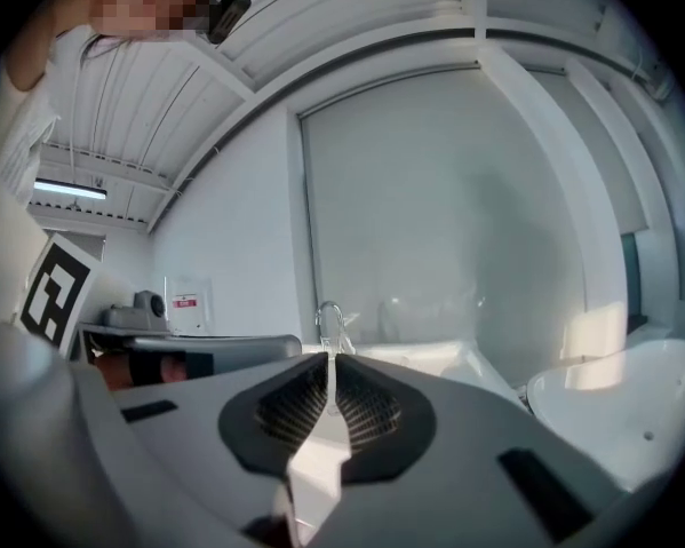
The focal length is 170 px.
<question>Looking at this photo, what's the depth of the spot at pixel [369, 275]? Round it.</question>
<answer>~84 cm</answer>
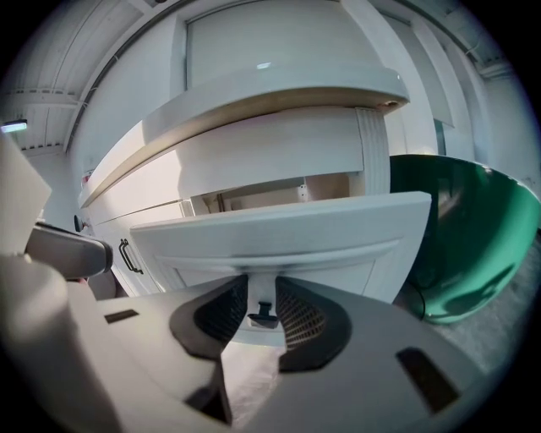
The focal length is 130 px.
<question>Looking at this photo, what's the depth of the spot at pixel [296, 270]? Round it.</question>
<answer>~10 cm</answer>
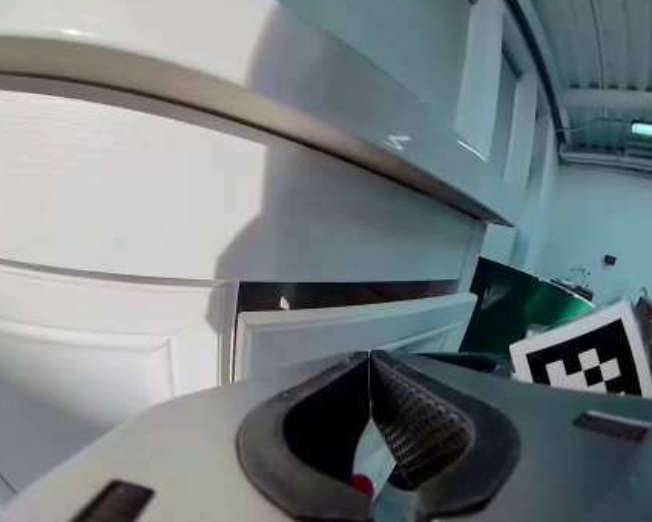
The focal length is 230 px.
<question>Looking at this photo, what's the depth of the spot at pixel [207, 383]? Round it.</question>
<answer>~15 cm</answer>
